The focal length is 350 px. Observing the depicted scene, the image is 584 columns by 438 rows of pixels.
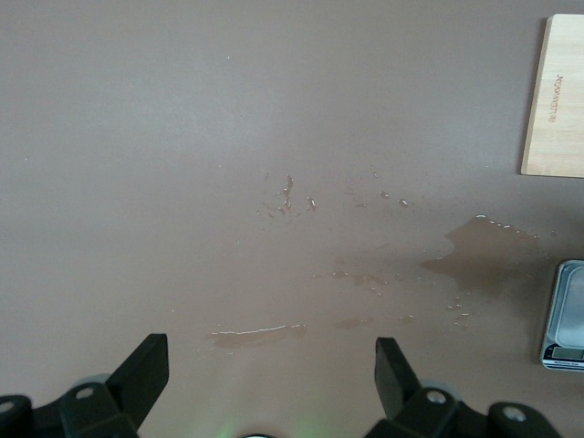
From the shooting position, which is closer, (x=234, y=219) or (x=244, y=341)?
(x=234, y=219)

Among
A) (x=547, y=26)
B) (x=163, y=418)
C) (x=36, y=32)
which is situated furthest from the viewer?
(x=163, y=418)

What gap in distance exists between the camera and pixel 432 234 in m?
0.61

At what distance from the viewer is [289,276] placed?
0.64 meters

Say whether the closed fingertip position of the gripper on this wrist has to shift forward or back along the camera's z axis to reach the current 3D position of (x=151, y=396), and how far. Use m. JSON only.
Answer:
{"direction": "back", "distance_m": 0.033}

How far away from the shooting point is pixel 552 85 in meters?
0.55

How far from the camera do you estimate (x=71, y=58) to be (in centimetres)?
58.2

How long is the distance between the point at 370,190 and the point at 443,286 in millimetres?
217

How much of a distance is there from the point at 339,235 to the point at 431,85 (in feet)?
0.94

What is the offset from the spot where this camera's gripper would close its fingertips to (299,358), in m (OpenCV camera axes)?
(0.020, 0.193, 0.502)

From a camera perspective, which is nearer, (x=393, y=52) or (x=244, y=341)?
(x=393, y=52)

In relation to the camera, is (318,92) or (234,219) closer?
(318,92)

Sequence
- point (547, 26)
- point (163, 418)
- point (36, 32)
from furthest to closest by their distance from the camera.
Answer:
point (163, 418) > point (36, 32) > point (547, 26)

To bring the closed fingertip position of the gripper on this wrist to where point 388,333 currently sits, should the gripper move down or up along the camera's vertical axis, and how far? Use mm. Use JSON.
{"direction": "down", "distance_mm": 141}

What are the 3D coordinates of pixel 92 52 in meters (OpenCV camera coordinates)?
(-0.334, -0.282, 0.579)

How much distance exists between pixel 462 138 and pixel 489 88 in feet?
0.28

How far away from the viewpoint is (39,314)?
0.67 m

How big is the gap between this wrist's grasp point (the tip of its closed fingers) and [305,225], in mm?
459

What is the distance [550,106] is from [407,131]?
224 millimetres

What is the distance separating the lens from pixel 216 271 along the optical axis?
0.64 m

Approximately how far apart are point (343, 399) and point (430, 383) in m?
0.17

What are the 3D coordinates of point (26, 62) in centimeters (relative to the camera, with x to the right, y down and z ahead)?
(-44.7, -26.8, 58.6)

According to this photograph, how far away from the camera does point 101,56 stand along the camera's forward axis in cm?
57.9

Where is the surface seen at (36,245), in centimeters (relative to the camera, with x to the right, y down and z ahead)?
(-47.8, 4.1, 64.7)

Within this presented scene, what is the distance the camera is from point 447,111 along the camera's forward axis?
0.57 metres

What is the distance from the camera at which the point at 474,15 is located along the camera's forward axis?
544 mm

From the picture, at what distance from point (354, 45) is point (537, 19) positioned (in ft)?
0.92
